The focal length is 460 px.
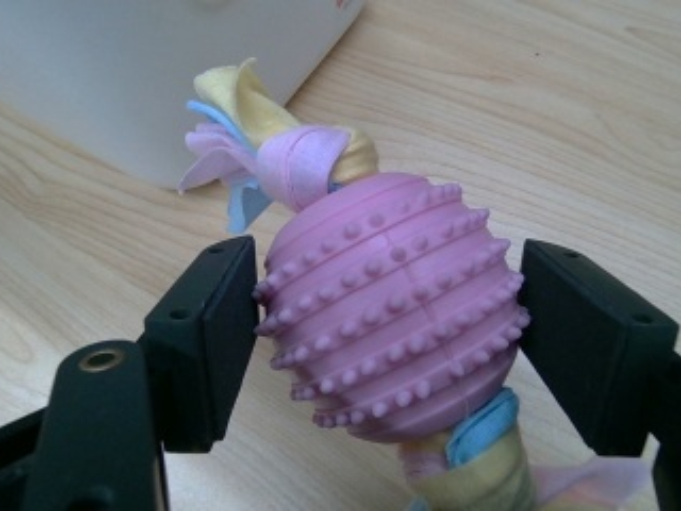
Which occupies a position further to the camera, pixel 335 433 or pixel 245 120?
pixel 335 433

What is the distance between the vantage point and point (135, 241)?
212mm

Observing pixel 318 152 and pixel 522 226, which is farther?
pixel 522 226

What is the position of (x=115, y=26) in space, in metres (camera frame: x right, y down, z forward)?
(-0.063, -0.065, 0.131)

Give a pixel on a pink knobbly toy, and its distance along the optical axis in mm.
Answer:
(392, 320), 80 mm

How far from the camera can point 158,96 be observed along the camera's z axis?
15.9 cm

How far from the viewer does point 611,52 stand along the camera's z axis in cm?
23.7

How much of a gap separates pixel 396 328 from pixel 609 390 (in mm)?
35

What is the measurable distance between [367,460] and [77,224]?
0.167 meters

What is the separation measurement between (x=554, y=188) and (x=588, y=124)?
4.2 centimetres

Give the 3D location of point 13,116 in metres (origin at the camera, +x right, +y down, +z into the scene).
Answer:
(-0.172, -0.073, 0.245)

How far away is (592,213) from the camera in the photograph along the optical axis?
0.664 ft

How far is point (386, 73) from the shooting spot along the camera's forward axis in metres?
0.241

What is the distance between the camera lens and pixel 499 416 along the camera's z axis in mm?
84

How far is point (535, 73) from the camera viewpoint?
0.769 feet

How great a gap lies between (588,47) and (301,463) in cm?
24.5

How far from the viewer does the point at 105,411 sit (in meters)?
0.057

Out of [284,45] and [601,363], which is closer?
[601,363]
